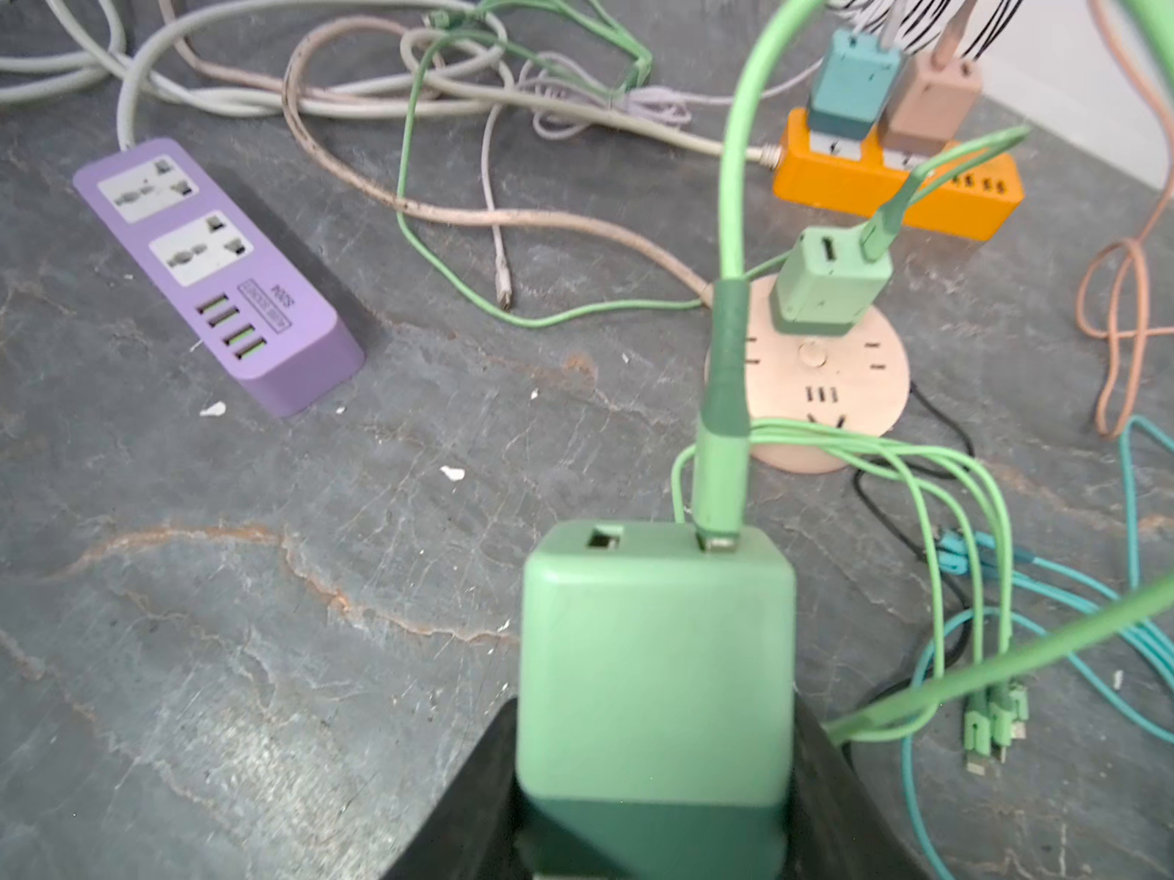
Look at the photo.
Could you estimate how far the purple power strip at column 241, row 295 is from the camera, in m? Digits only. 0.226
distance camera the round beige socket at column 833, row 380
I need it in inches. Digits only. 9.6
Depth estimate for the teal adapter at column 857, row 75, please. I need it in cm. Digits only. 29.1
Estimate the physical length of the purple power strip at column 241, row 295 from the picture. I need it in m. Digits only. 0.166
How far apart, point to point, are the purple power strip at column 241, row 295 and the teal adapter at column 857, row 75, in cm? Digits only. 34.8
